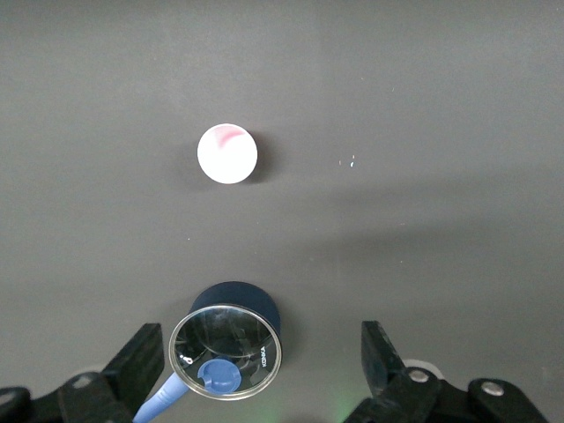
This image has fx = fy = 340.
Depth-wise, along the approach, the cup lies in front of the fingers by 11.8 inches.
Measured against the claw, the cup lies left.
